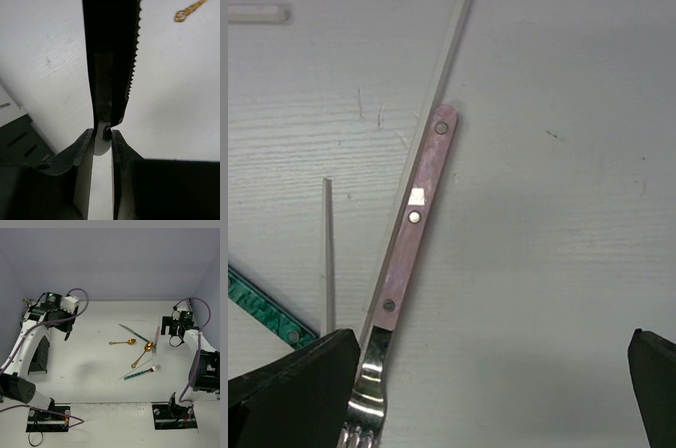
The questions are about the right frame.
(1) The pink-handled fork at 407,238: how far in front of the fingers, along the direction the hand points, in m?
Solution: Estimated 0.086 meters.
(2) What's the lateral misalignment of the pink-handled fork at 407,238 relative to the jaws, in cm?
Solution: Probably 4.3 centimeters left.
